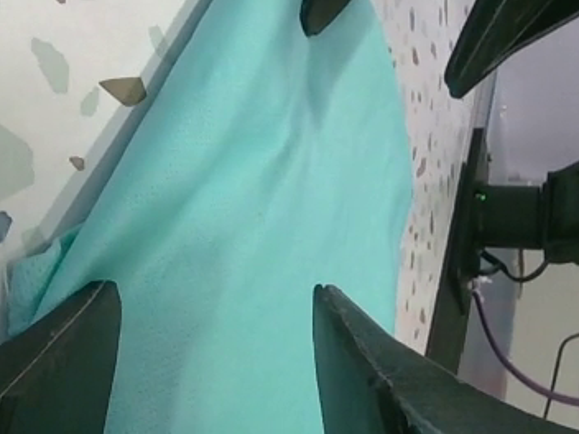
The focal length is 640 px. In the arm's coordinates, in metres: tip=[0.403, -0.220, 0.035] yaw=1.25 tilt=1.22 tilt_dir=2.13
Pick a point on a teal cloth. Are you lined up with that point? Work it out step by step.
Teal cloth: pixel (260, 184)
Going straight down, the gripper lands at: (136, 286)
Error right in the picture ≈ 0.059 m
Error up in the picture ≈ 0.024 m
Picture right, in the arm's axes = (cos(yaw), sin(yaw)) = (cos(1.25), sin(1.25)) = (0.315, 0.949)
Picture up, in the arm's axes = (-sin(yaw), cos(yaw)) = (-0.949, 0.315)
Move = error right · picture right + error up · picture up = 0.059 · (0.315, 0.949) + 0.024 · (-0.949, 0.315) = (-0.004, 0.064) m
Goal = tip + move = (0.403, -0.220) + (-0.004, 0.064) = (0.399, -0.156) m
Length of the move = √((-0.004)² + 0.064²) = 0.064 m
Lined up (within 0.02 m)? 0.064 ≥ 0.02, so no
